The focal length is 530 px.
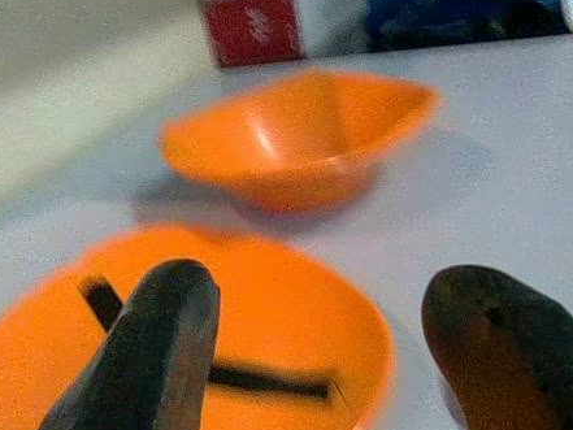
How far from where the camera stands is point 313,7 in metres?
0.78

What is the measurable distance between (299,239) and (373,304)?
10.4 cm

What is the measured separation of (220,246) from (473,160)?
0.628 feet

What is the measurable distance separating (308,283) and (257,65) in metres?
0.61

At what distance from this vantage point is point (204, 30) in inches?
31.85

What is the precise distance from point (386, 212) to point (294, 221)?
60 mm

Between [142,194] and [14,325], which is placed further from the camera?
[142,194]

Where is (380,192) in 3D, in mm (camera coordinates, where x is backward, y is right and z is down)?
(-357, 63, -15)

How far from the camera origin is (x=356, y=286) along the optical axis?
24.2cm

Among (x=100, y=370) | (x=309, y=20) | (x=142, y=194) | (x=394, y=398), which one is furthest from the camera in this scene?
(x=309, y=20)

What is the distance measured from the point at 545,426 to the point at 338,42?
0.84 m

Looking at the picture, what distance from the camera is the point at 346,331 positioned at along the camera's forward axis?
0.22 metres

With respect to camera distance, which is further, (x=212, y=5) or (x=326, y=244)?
(x=212, y=5)

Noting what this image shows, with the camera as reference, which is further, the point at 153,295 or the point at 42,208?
the point at 42,208

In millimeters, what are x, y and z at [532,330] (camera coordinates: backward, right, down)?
(-71, 34, 16)

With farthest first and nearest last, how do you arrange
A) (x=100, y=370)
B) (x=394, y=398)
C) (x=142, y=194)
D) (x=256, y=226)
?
(x=142, y=194), (x=256, y=226), (x=394, y=398), (x=100, y=370)

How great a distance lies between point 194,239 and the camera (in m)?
0.32

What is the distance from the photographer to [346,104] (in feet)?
1.35

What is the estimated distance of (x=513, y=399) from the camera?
0.230ft

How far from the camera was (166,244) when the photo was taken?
0.32 m

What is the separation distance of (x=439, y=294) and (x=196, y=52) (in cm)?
76.4

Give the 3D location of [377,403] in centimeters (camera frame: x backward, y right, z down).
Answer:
(-18.3, 3.2, 6.7)

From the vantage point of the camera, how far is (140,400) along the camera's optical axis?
5.9 cm
